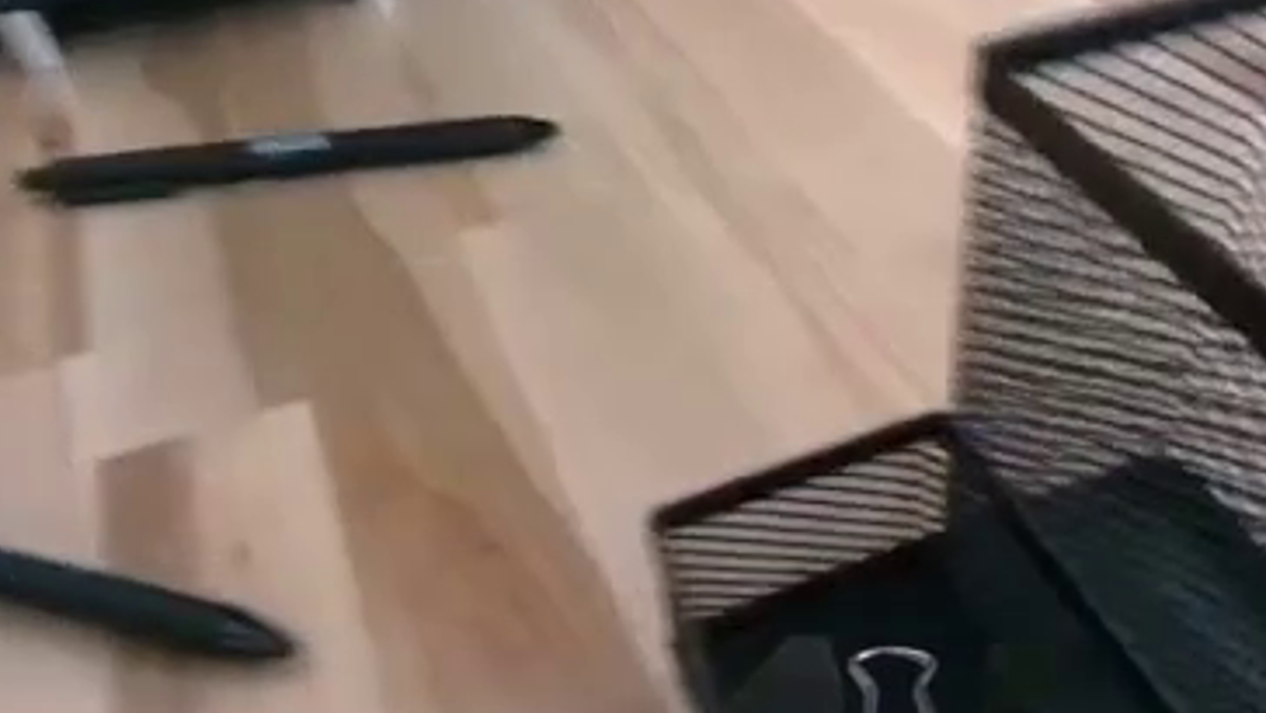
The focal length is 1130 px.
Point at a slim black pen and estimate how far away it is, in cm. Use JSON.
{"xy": [133, 175], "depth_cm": 30.7}
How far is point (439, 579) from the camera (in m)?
0.21
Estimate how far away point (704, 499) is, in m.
0.18
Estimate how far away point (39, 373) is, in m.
0.26
